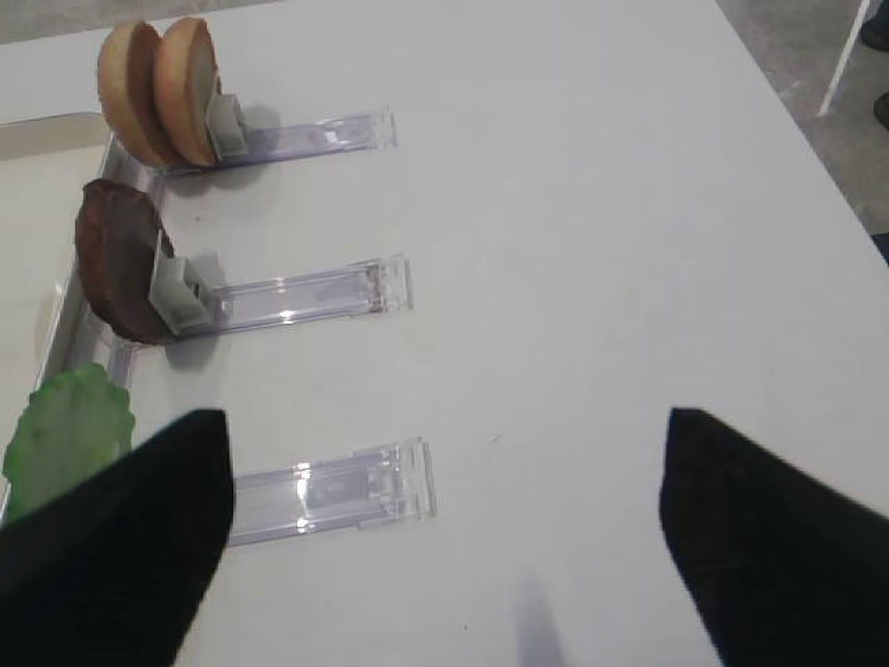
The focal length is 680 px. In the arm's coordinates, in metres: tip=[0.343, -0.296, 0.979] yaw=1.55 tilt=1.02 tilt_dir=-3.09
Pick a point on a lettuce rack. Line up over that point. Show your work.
Lettuce rack: at (334, 487)
Going straight down, the gripper lands at: (500, 662)
Offset right in the picture ~ -0.079 m
Offset up in the picture ~ 0.079 m
Picture right, in the arm's axes = (cos(yaw), sin(yaw)) = (cos(1.55), sin(1.55)) = (0.021, 1.000)
Picture up, in the arm's axes = (-sin(yaw), cos(yaw)) = (-1.000, 0.021)
Move = offset right * picture right + offset up * picture up = -0.079 * (0.021, 1.000) + 0.079 * (-1.000, 0.021) = (-0.081, -0.077) m
Target = tip + move = (0.343, -0.296) + (-0.081, -0.077) = (0.262, -0.373) m
Distance to move = sqrt((-0.081)**2 + (-0.077)**2) = 0.112 m
Lined up already (within 0.02 m)? 0.112 >= 0.02, so no
